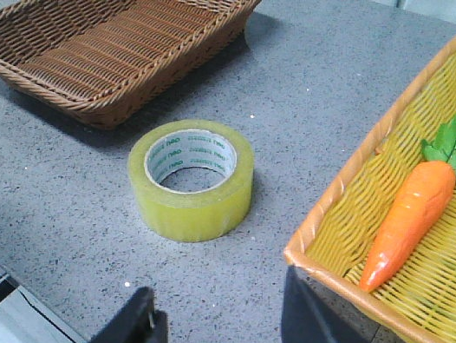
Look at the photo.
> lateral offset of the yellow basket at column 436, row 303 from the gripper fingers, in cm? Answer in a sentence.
With respect to the gripper tips, the lateral displacement of the yellow basket at column 436, row 303 is 16 cm to the right.
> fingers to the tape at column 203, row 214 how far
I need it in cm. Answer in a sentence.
Distance from the claw tips to the tape at column 203, row 214 is estimated at 23 cm.
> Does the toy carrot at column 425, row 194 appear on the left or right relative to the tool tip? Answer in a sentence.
Relative to my fingers, the toy carrot at column 425, row 194 is on my right.
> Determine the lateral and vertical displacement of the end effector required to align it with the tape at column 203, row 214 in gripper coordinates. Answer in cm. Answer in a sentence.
It's 1 cm to the left and 6 cm down in the gripper's frame.
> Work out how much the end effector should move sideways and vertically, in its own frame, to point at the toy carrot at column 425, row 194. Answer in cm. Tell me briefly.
Go 17 cm to the right and 5 cm down.
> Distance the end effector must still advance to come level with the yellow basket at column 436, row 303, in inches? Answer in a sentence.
Looking down the gripper's axis, the fingertips are behind the yellow basket at column 436, row 303 by 7 in.
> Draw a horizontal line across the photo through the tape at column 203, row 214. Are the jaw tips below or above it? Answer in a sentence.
The jaw tips appear below the tape at column 203, row 214 in the photo.
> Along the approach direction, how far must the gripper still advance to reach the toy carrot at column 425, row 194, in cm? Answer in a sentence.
To be level with the toy carrot at column 425, row 194, the gripper must still advance 23 cm.
